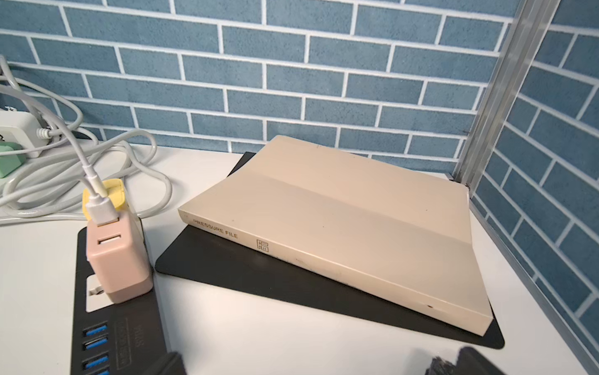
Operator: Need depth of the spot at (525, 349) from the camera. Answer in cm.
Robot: 22.2
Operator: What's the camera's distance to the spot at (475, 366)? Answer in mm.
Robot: 76
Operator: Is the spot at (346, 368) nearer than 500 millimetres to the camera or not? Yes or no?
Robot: Yes.
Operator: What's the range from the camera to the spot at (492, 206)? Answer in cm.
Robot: 44.3
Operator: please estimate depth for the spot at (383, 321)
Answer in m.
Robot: 0.232
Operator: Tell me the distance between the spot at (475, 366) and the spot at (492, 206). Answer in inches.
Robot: 17.9
